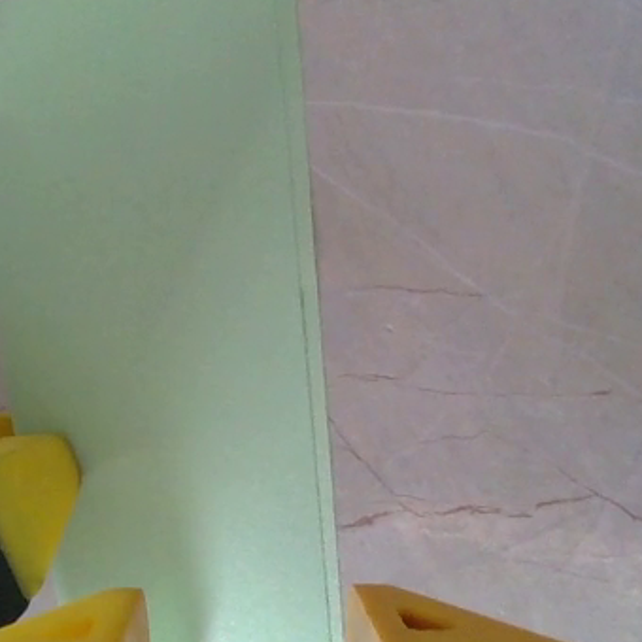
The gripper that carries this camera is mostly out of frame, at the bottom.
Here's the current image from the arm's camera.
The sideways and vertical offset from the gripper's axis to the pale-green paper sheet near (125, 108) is 25mm to the left and 49mm up.
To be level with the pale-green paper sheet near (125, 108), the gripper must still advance 95mm.
